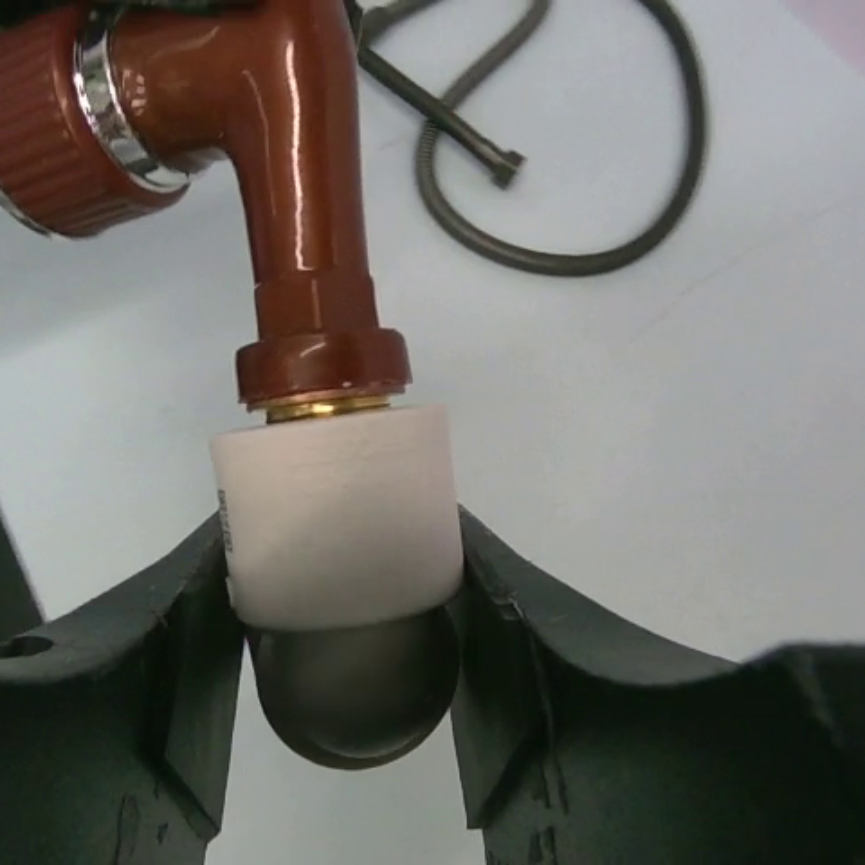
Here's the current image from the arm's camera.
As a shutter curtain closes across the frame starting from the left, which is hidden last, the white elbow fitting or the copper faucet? the white elbow fitting
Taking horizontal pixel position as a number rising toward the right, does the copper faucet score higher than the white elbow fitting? no
